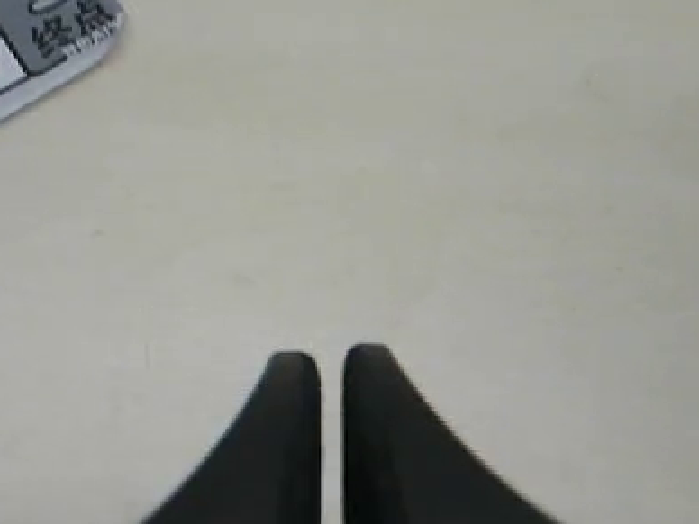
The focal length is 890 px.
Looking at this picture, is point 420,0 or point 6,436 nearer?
point 6,436

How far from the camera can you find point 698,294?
378 millimetres

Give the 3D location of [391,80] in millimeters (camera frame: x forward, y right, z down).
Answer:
(380, 18, -78)

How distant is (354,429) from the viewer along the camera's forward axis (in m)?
0.098

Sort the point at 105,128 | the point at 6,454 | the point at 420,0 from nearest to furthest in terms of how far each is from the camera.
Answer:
the point at 6,454, the point at 105,128, the point at 420,0

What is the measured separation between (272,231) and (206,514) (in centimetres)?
28.6

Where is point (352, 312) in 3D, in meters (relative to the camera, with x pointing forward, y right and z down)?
(0.357, 0.001, 0.020)

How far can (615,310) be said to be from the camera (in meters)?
0.372

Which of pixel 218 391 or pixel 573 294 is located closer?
pixel 218 391

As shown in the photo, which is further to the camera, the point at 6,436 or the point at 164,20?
the point at 164,20

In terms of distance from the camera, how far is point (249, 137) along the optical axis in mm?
367

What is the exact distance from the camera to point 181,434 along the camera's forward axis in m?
0.339

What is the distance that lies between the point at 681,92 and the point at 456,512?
35.9 cm

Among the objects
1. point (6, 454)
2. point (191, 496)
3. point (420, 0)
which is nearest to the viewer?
point (191, 496)

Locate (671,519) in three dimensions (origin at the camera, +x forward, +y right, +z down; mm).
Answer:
(356, 122, 98)

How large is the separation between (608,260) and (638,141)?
55mm

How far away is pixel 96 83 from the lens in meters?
0.363

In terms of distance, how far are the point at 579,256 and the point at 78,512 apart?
0.221m

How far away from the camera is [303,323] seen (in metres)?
0.354

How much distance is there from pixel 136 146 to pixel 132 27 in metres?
0.054

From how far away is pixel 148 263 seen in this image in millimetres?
351

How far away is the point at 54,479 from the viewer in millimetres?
330

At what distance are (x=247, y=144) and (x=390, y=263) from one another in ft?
0.252
